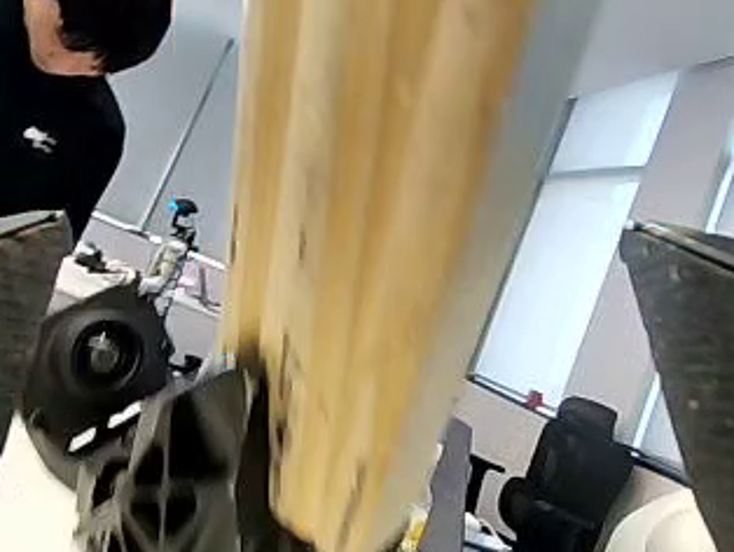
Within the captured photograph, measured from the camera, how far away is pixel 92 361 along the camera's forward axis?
192mm

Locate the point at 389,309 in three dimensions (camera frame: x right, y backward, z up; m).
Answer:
(0.003, -0.084, -0.004)

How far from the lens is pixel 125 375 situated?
7.72 inches

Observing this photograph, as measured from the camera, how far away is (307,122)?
85 millimetres

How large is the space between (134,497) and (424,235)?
0.074 meters

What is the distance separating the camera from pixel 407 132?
0.242 ft

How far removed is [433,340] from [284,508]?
4.6 cm

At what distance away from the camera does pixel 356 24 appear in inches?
2.84

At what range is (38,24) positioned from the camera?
1.071 meters

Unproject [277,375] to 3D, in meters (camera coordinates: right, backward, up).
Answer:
(-0.013, -0.104, -0.014)

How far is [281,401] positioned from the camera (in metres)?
0.105

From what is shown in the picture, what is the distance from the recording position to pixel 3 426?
8.4 centimetres

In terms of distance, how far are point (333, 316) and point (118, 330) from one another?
12.5 cm

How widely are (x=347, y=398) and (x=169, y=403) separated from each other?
3.5cm

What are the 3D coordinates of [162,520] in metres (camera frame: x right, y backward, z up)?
(-0.033, -0.119, -0.039)

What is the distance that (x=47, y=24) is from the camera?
106.4cm
